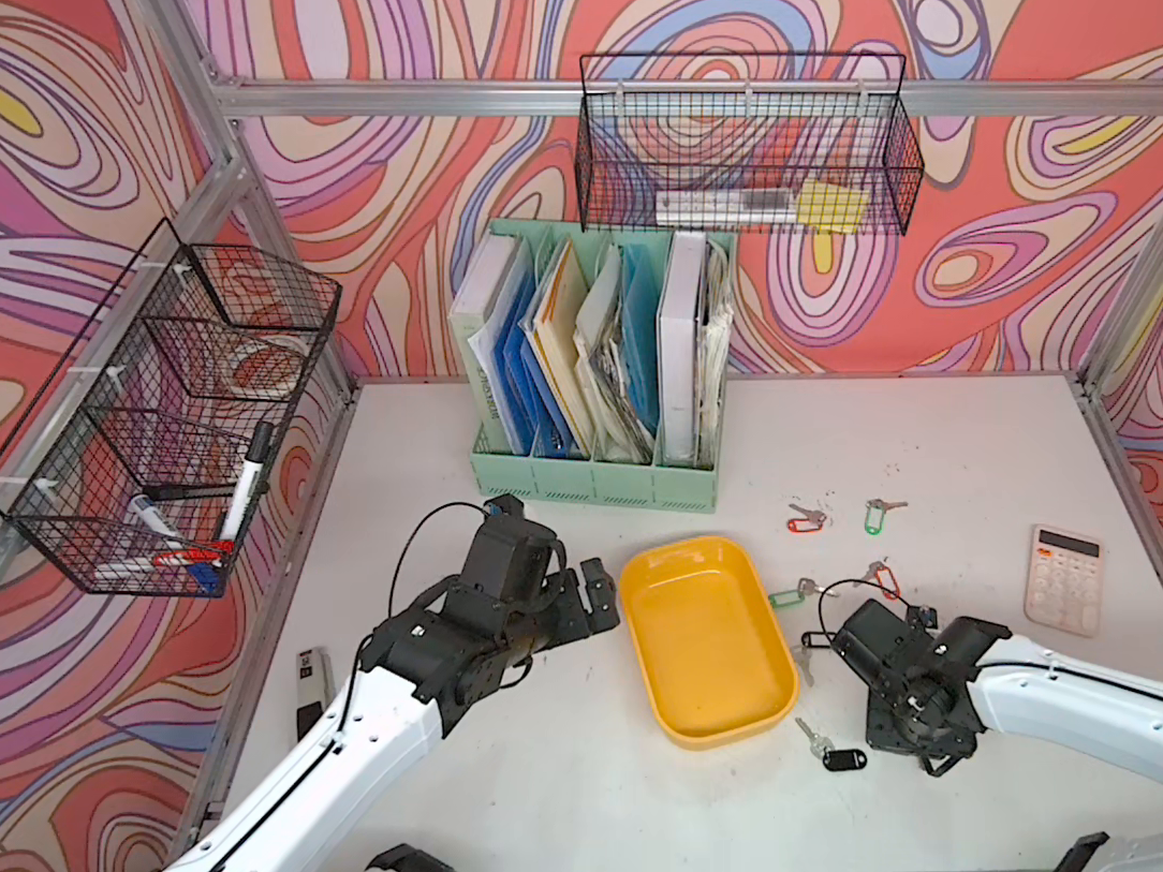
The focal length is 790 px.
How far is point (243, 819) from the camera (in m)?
0.445
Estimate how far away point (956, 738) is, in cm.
76.3
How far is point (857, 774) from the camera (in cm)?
85.5
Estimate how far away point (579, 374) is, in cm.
97.2
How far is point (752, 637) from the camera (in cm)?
94.4
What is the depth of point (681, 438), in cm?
106.7
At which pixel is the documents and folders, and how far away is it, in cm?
(580, 352), 94.6 cm
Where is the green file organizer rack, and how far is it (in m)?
(497, 471), 1.047 m
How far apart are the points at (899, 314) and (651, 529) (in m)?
0.495
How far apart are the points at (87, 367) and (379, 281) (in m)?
0.454
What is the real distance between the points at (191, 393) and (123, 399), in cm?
9.6
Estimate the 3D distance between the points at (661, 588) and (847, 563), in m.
0.240
